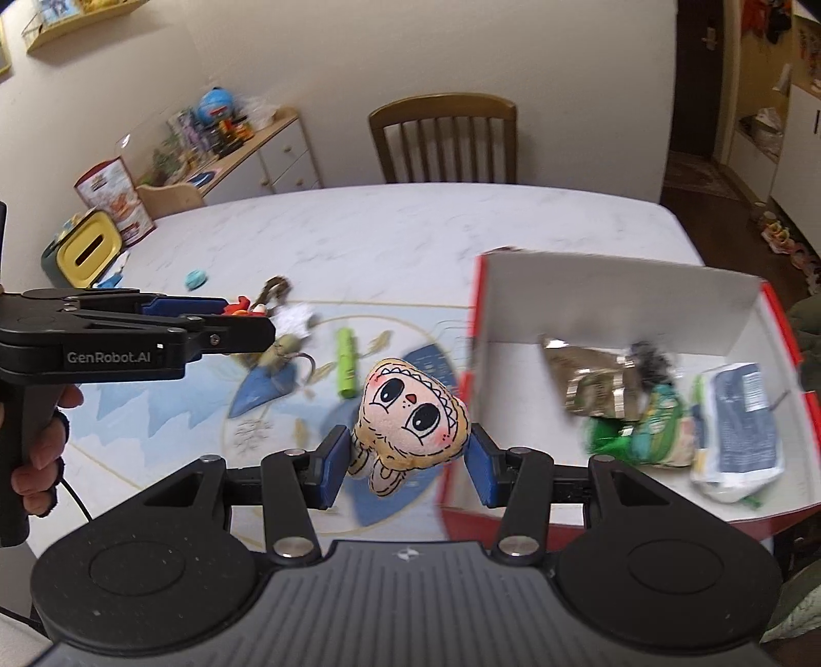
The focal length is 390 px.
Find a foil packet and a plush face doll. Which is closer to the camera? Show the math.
Foil packet: at (597, 383), depth ~ 27.9 cm
Plush face doll: at (411, 425), depth ~ 13.1 cm
Comparison: 13.1 < 27.9
Closer: plush face doll
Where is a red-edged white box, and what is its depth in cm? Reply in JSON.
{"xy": [714, 318], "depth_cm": 28.0}
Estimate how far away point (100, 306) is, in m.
0.168
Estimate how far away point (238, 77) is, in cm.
105.5
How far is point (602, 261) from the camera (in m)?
0.282
